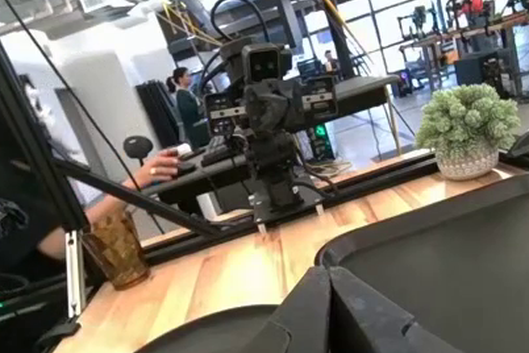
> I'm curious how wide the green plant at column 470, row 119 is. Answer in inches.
4 in
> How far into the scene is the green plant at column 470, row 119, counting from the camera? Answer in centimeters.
62 cm
